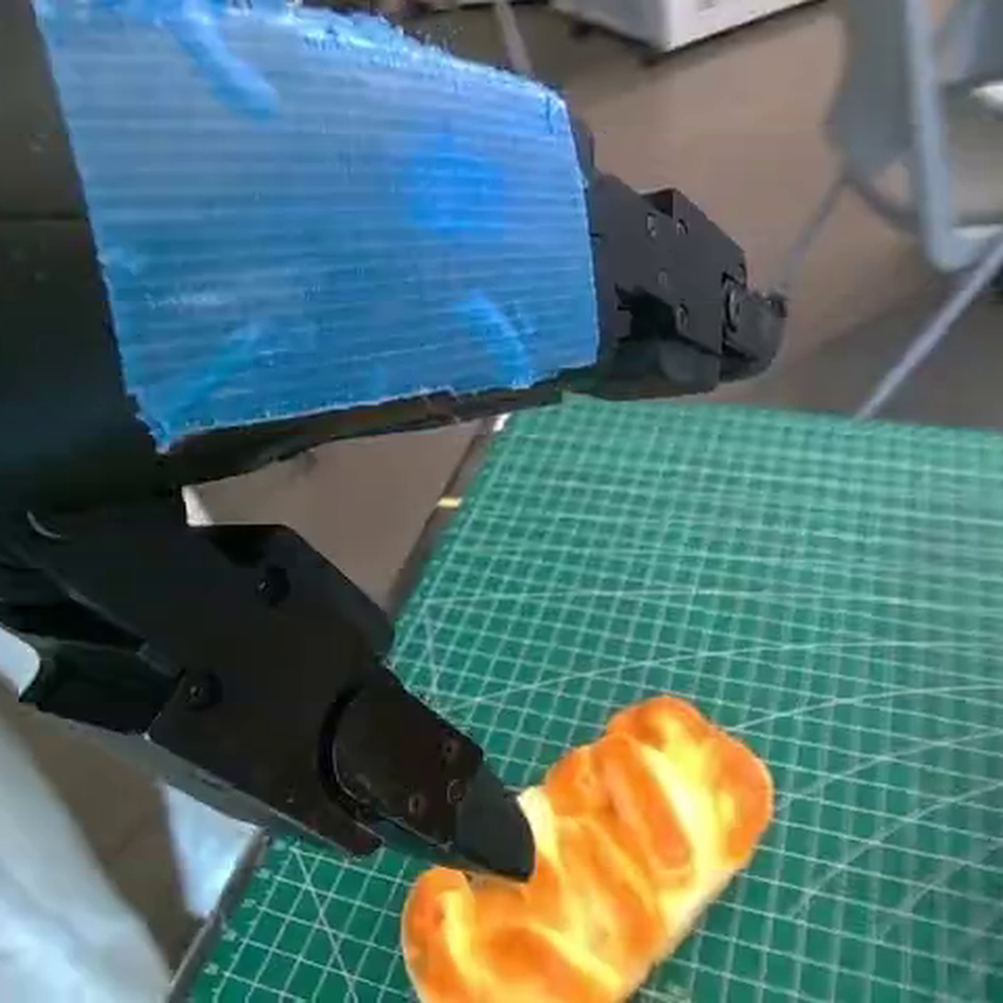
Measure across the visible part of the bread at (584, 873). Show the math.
Physical size ≈ 5.8 cm
Edges: (520, 796), (658, 961)
Size in the image = sqrt((658 - 520)^2 + (961 - 796)^2) = 215 px
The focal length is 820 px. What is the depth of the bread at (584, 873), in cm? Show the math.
Distance = focal length * physical size / size in the image = 820 * 5.8 / 215 = 22.1 cm
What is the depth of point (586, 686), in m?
0.311
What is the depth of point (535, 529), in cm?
37.0
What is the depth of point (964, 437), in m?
0.381
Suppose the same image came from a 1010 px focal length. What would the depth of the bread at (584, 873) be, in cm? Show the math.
Distance = focal length * physical size / size in the image = 1010 * 5.8 / 215 = 27.2 cm
